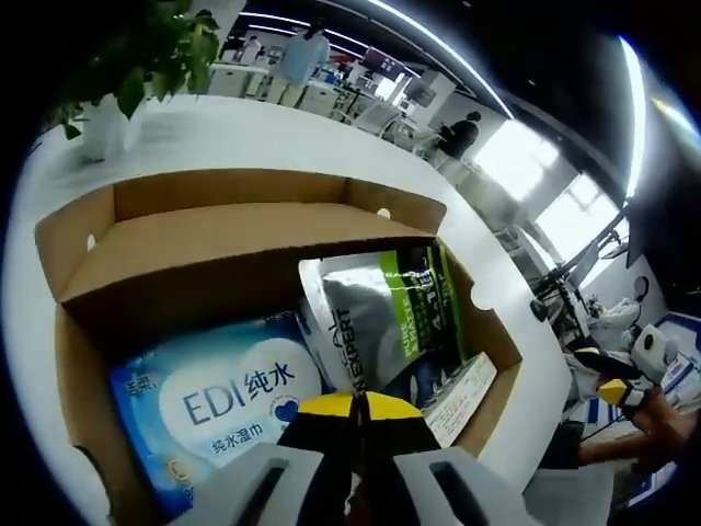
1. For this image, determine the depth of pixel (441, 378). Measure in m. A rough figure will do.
Estimated at 0.16 meters.
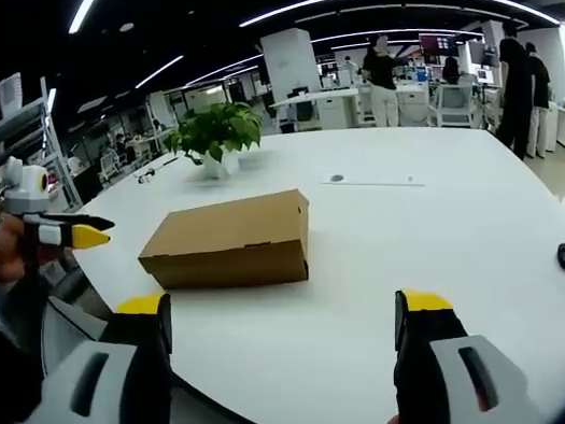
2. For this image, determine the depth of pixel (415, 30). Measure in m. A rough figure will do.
Estimated at 3.57 meters.
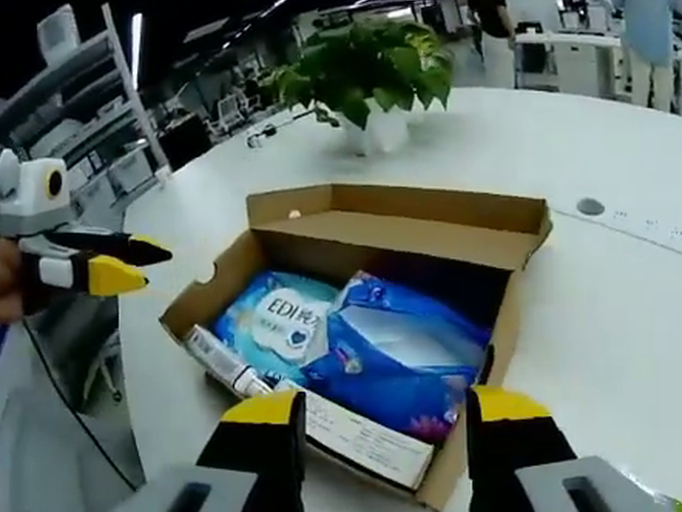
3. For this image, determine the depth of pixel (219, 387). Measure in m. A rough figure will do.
Estimated at 0.32 meters.
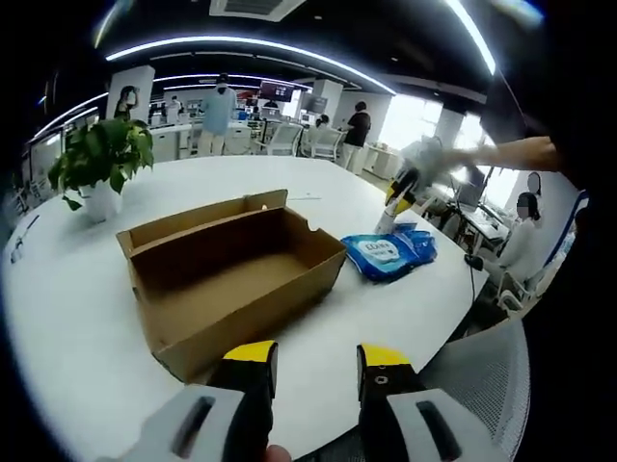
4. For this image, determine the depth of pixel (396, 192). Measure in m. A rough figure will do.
Estimated at 0.46 meters.
